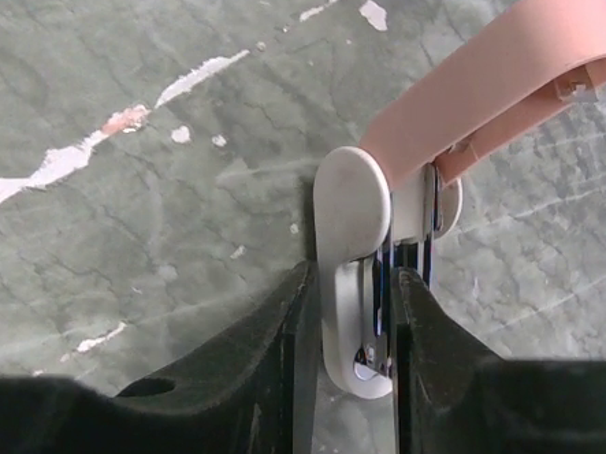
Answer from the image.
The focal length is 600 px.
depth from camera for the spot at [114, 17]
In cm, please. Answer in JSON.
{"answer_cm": 13.0}
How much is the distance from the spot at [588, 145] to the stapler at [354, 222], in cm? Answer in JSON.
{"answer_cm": 10.5}
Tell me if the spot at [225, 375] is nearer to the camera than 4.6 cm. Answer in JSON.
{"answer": false}
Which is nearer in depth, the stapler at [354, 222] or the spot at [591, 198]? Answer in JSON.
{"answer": "stapler at [354, 222]"}
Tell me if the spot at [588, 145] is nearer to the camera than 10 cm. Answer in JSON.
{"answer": false}
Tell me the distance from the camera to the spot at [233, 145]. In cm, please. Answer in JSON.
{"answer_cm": 14.4}
